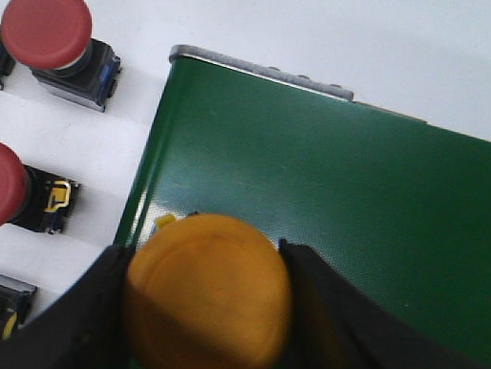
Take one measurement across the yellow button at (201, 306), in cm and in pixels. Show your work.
Real size ≈ 3.7 cm
Endpoints: (123, 306), (290, 306)
Size in the image = 290 - 123 = 167 px
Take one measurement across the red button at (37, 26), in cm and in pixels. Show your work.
Real size ≈ 3.7 cm
Endpoints: (1, 26), (91, 26)
Size in the image = 91 - 1 = 90 px
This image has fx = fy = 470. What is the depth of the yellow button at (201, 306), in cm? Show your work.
Depth = focal length × real size / size in the image = 470 × 3.7 / 167 = 10.4 cm
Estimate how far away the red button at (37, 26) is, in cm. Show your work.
Depth = focal length × real size / size in the image = 470 × 3.7 / 90 = 19.3 cm
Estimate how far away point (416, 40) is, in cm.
27.9
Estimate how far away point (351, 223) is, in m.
0.192
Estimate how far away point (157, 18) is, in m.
0.279
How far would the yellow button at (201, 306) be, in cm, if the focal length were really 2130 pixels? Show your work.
Depth = focal length × real size / size in the image = 2130 × 3.7 / 167 = 47.2 cm
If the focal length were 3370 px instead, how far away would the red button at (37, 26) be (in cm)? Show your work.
Depth = focal length × real size / size in the image = 3370 × 3.7 / 90 = 138.5 cm
